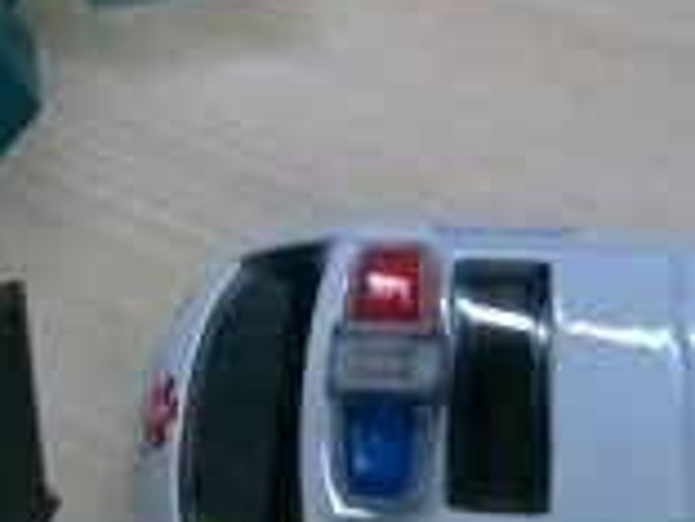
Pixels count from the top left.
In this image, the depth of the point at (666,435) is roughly 0.085 m.
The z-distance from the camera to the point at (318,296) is 0.090 m.
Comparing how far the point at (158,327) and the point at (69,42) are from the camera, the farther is the point at (69,42).
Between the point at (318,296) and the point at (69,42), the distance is 0.076 m.
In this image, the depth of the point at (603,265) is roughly 0.093 m.
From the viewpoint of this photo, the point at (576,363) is 0.088 m away.
